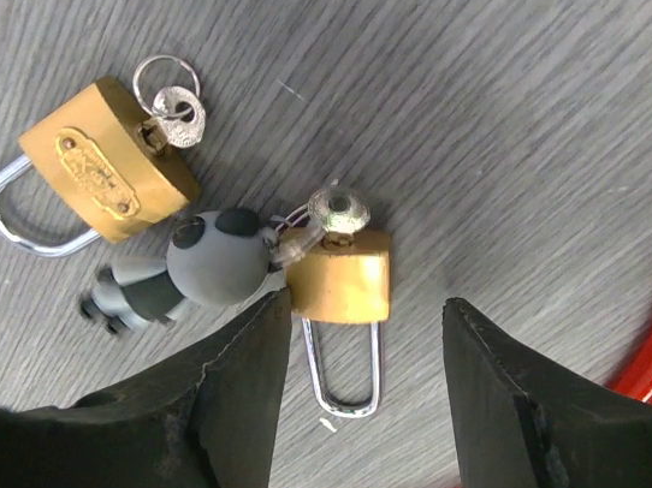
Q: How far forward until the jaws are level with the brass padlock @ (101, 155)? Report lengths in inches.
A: 0.7 inches
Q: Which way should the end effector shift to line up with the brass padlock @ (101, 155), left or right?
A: left
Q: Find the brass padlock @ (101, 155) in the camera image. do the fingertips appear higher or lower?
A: lower
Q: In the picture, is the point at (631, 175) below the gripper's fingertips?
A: no
